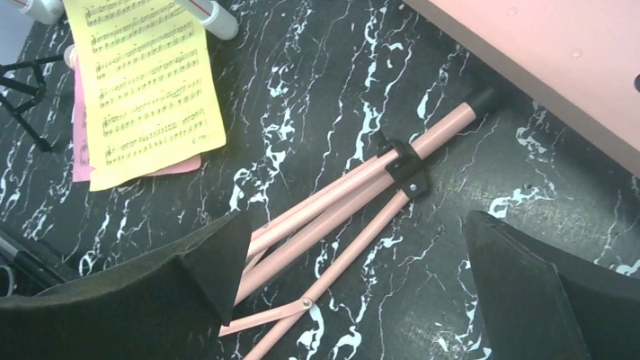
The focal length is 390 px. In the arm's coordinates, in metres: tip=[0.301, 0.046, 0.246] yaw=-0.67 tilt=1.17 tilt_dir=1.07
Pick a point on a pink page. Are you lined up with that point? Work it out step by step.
Pink page: at (191, 164)
Where the gripper would land if it went straight down: (448, 249)
Offset right in the picture ≈ -0.307 m
Offset up in the picture ≈ 0.111 m
Picture right, in the arm's axes = (cos(yaw), sin(yaw)) = (cos(-0.67), sin(-0.67)) = (0.784, -0.621)
Picture up, in the arm's axes = (-sin(yaw), cos(yaw)) = (0.621, 0.784)
Move = offset right × picture right + offset up × picture up = -0.307 × (0.784, -0.621) + 0.111 × (0.621, 0.784) = (-0.172, 0.278) m
New position = tip + move = (0.301, 0.046) + (-0.172, 0.278) = (0.129, 0.324) m
Distance to move = √((-0.172)² + 0.278²) = 0.327 m
Lined up (within 0.02 m)? 0.327 ≥ 0.02, so no
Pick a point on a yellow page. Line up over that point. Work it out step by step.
Yellow page: at (155, 123)
Where the gripper would land if it went straight down: (448, 249)
Offset right in the picture ≈ -0.353 m
Offset up in the picture ≈ 0.164 m
Picture right, in the arm's axes = (cos(yaw), sin(yaw)) = (cos(-0.67), sin(-0.67)) = (0.784, -0.621)
Picture up, in the arm's axes = (-sin(yaw), cos(yaw)) = (0.621, 0.784)
Move = offset right × picture right + offset up × picture up = -0.353 × (0.784, -0.621) + 0.164 × (0.621, 0.784) = (-0.175, 0.348) m
New position = tip + move = (0.301, 0.046) + (-0.175, 0.348) = (0.126, 0.394) m
Distance to move = √((-0.175)² + 0.348²) = 0.390 m
Lined up already (within 0.02 m)? 0.390 ≥ 0.02, so no
